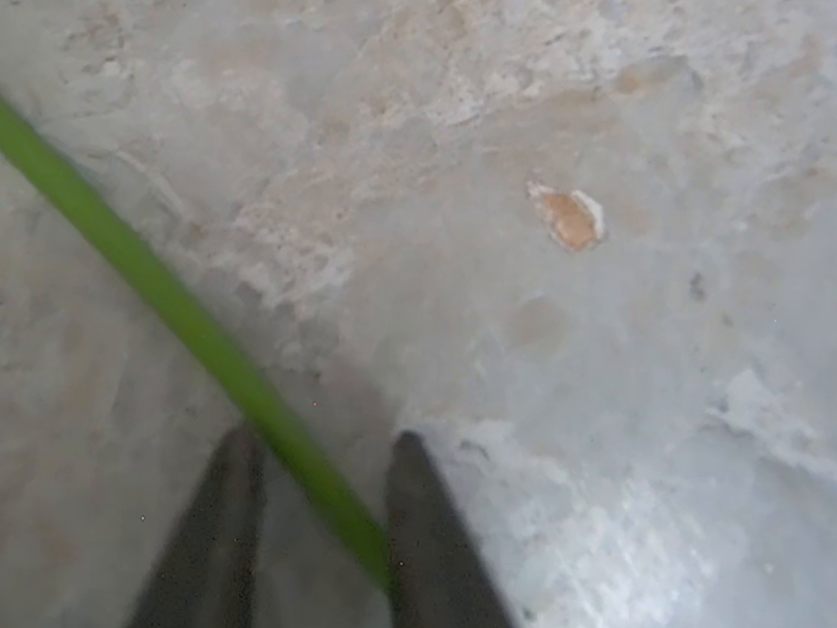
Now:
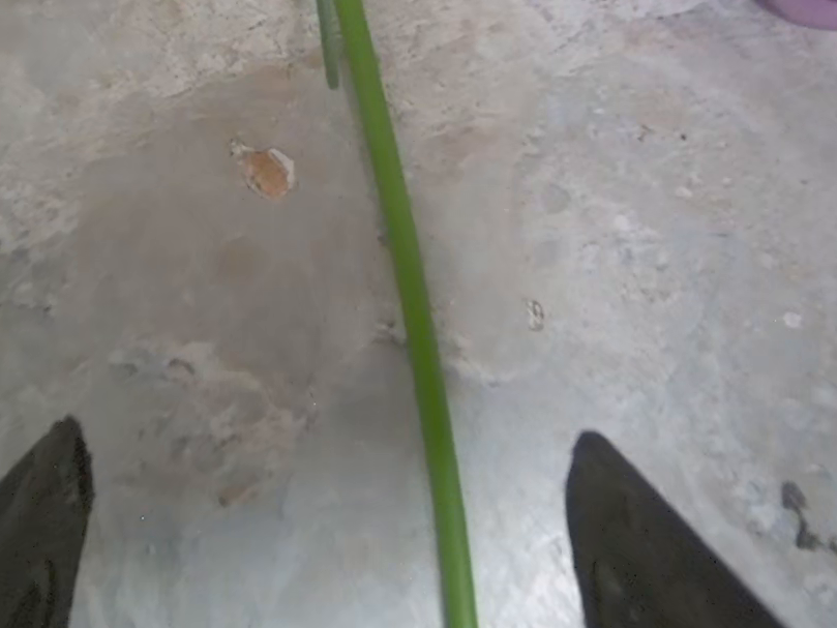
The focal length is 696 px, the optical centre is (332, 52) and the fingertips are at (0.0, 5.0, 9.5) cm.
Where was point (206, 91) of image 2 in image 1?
[497, 119]
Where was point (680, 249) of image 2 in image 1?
out of view
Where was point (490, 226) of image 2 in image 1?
out of view
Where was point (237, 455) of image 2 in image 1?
[542, 559]
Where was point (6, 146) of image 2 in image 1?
[266, 180]
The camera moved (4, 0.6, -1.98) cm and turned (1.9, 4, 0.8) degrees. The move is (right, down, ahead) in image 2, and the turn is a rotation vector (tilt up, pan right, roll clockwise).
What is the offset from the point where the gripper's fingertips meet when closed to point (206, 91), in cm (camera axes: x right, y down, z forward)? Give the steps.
In image 1: (497, 119)
Lens distortion: small
Without the rotation = (497, 119) rotated by (-1.9, -4, -0.8) degrees = (448, 139)
Parallax in x = 448 - 206 = 242 px
Pixels from centre = 448 - 332 = 116 px
Depth = (focal length * move right - pixels from centre * move ahead) / parallax = (696 * 4 - 116 * (-1.98)) / 242 = (2784 - (-229.68)) / 242 = 3013.68 / 242 = 12.5 cm
Right of the camera = (x - centre x) * depth / focal length = (206 - 332) * 12.5 / 696 = -2.3 cm
Down from the camera = (y - centre y) * depth / focal length = (91 - 52) * 12.5 / 696 = 0.7 cm
From the fingertips = (right, down, depth) - fingertips = (-2.3, 0.7, 12.5) - (0.0, 5.0, 9.5) = (-2.3, -4.3, 3.0) cm
Would the fingertips close on that exact spot? no
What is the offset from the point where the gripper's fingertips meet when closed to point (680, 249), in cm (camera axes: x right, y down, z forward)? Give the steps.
In image 1: out of view, so can't triangulate
Depth by eye ~ 12.9 cm
Right of the camera ~ 6.5 cm
Down from the camera ~ 3.4 cm
From the fingertips = (right, down, depth) - fingertips = (6.5, 3.4, 12.9) - (0.0, 5.0, 9.5) = (6.5, -1.6, 3.4) cm
Would the fingertips close on that exact spot? no
